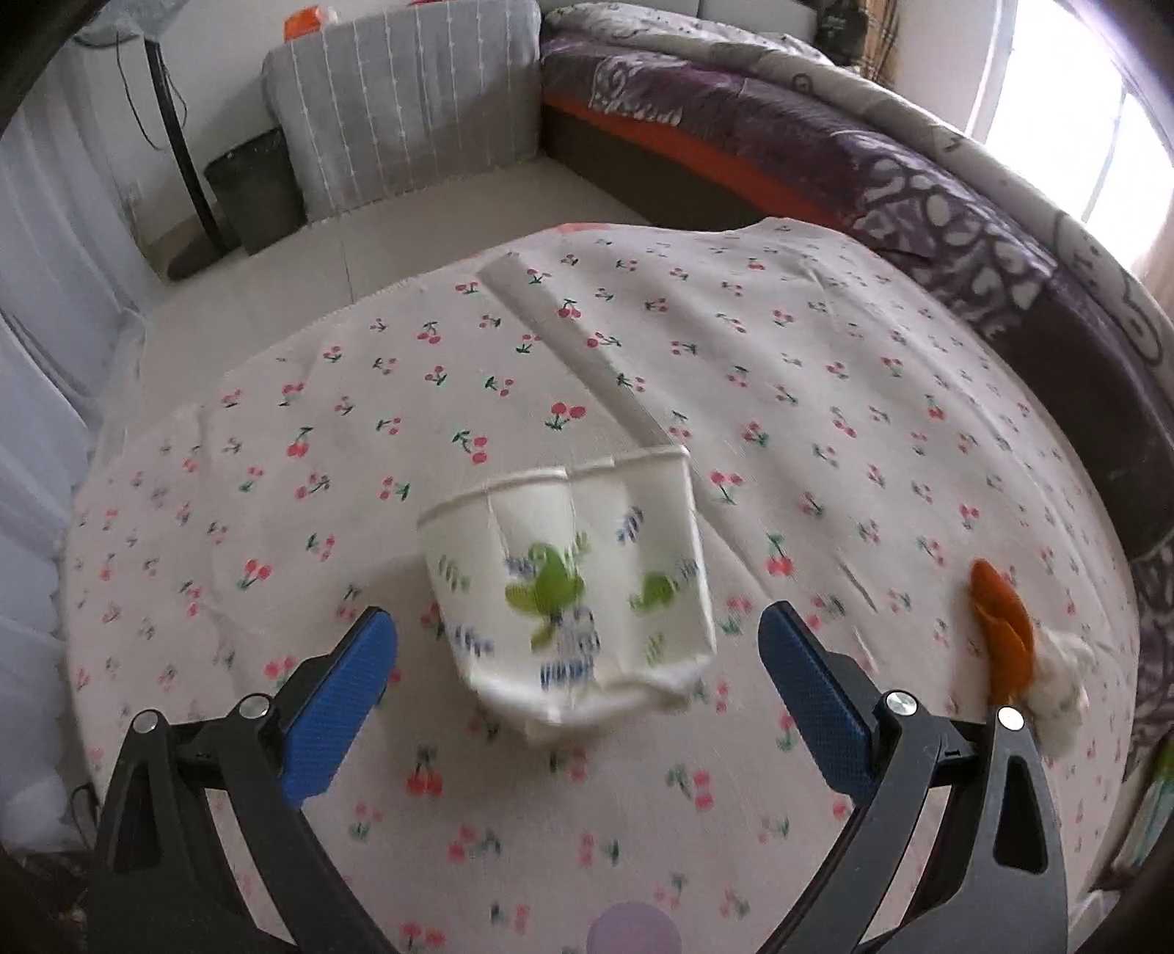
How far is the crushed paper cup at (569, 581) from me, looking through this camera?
12.9 cm
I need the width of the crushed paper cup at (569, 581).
7.9 cm
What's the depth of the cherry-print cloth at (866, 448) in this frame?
19.2 cm
